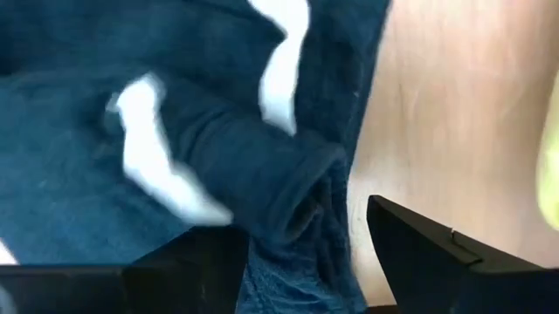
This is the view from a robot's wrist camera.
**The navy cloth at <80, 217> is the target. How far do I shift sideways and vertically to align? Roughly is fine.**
3 inches to the left and 0 inches down should do it.

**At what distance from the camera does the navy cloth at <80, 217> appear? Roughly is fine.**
Looks like 4 inches.

